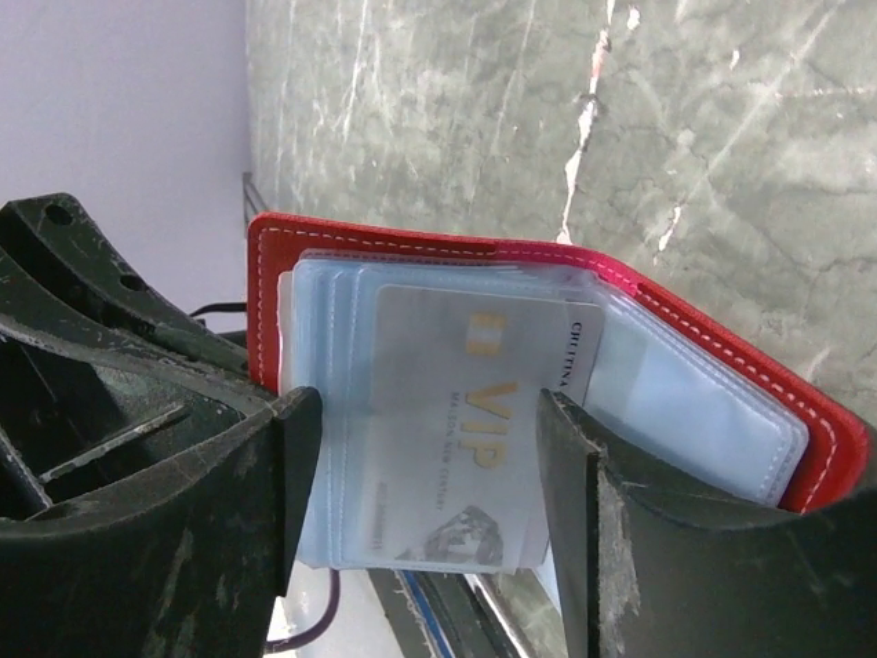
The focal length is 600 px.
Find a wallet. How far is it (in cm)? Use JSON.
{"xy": [428, 324], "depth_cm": 13.1}
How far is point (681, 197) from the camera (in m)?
0.127
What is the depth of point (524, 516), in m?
0.154
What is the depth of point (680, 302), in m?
0.123
